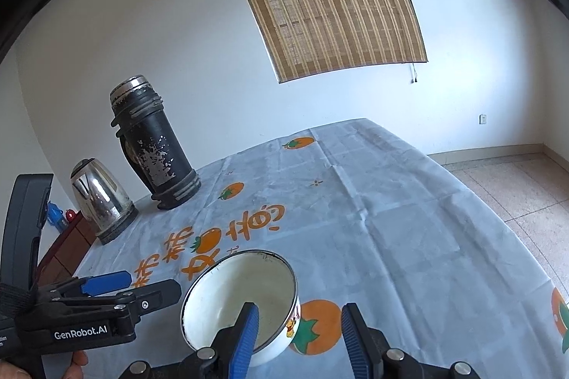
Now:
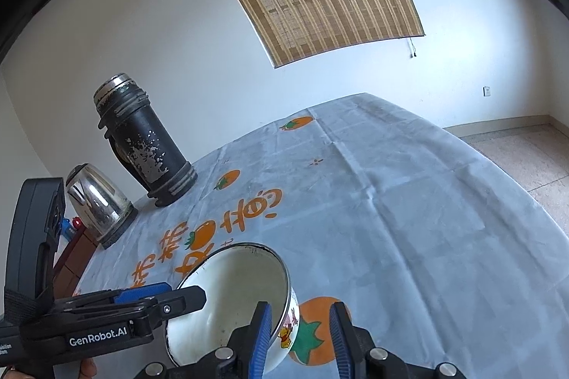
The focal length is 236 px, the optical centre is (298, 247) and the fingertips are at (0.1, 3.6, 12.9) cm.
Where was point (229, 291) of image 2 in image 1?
[237, 291]
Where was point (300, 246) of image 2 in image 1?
[301, 256]
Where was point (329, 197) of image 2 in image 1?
[328, 216]
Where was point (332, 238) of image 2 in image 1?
[329, 251]
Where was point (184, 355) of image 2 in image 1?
[198, 341]
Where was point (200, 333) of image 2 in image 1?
[209, 324]
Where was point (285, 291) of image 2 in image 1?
[293, 292]
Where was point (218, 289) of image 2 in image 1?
[227, 289]
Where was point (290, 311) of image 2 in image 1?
[295, 307]
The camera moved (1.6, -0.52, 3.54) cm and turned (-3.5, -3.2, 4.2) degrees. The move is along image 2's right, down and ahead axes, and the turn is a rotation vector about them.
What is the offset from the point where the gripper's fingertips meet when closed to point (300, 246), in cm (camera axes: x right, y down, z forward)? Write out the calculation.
Match in image 1: (301, 256)
Lens distortion: small
With the camera's turn undone = (301, 256) rotated by (3.5, 3.2, -4.2) degrees = (314, 241)
Disparity in x = 314 - 300 = 14 px
Pixels from centre = 314 - 298 = 16 px
Depth = (focal length * move right - pixels from centre * move ahead) / disparity = (236 * 1.6 - 16 * 3.54) / 14 = (377.6 - 56.64) / 14 = 320.96 / 14 = 22.9 cm
Right of the camera = (x - centre x) * depth / focal length = (300 - 298) * 22.9 / 236 = 0.2 cm
Down from the camera = (y - centre y) * depth / focal length = (246 - 247) * 22.9 / 236 = -0.1 cm
From the fingertips = (right, down, depth) - fingertips = (0.2, -0.1, 22.9) - (0.1, 3.6, 12.9) = (0.1, -3.7, 10.0) cm
Would closing now pinch that exact spot? no
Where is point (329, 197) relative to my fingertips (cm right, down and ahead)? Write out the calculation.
Match in image 1: (328, 216)
Lens distortion: too large to triangulate
Depth by eye ≈ 26.0 cm
Right of the camera ≈ 3.6 cm
Down from the camera ≈ -5.7 cm
From the fingertips = (right, down, depth) - fingertips = (3.6, -5.7, 26.0) - (0.1, 3.6, 12.9) = (3.5, -9.3, 13.1) cm
Would closing now pinch that exact spot? no
